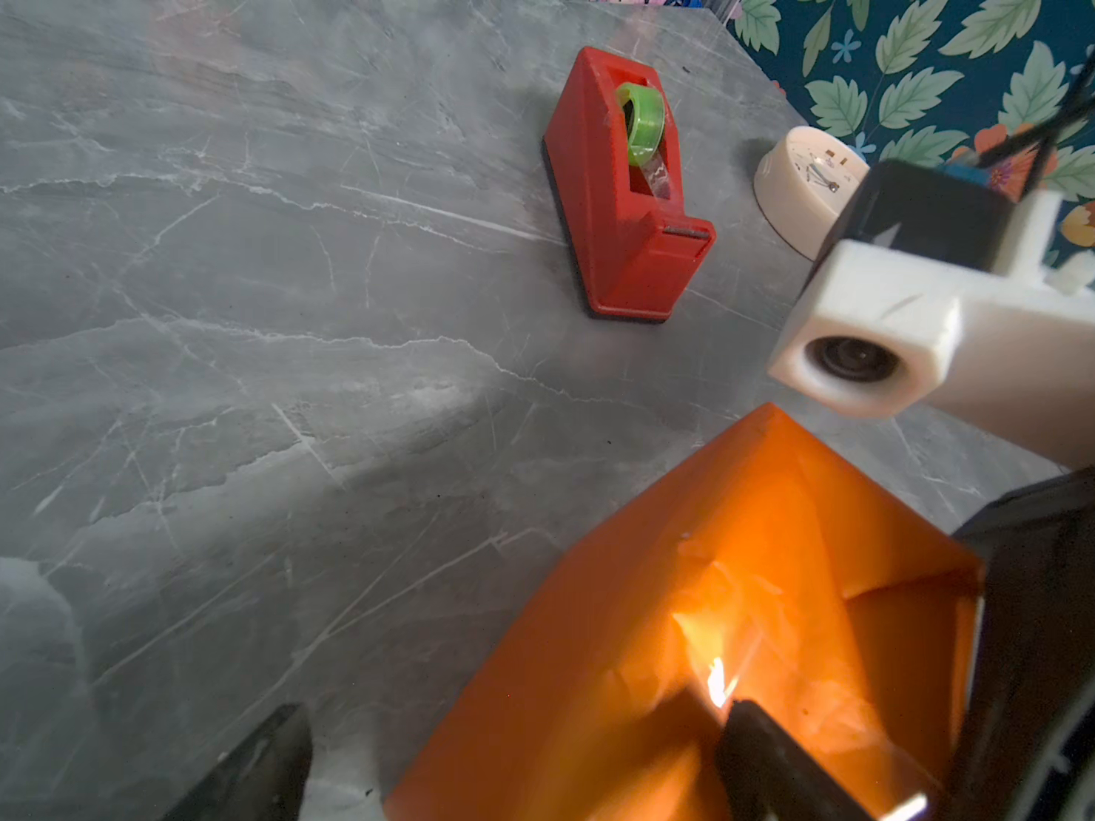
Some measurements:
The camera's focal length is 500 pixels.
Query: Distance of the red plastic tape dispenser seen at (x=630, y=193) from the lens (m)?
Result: Roughly 0.291 m.
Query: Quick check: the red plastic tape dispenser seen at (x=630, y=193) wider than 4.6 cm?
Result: Yes
